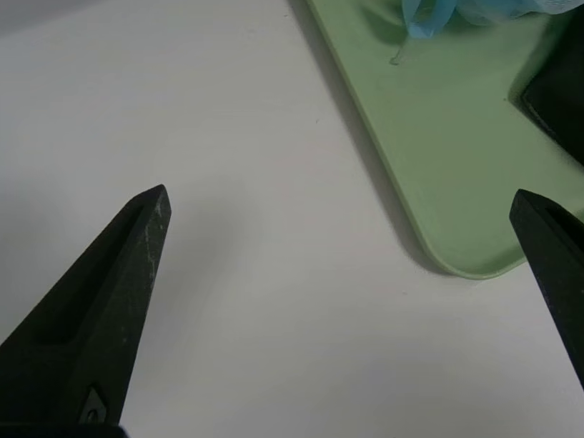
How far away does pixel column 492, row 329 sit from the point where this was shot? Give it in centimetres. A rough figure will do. 26
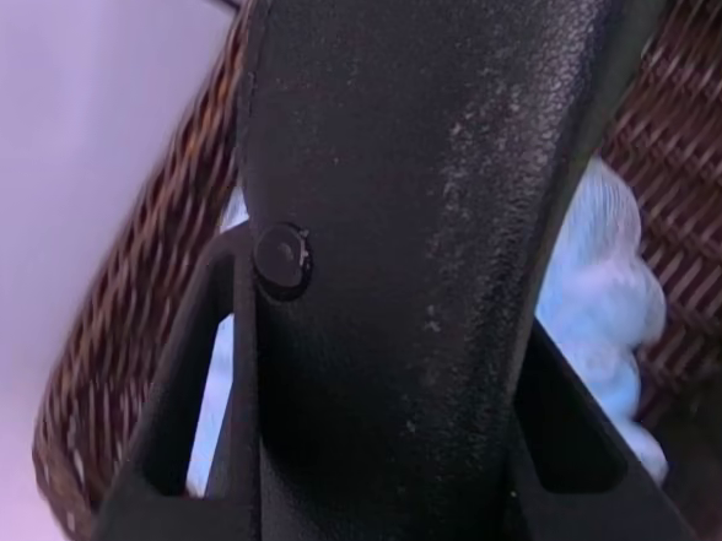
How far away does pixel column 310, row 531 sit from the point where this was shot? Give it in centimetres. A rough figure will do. 9
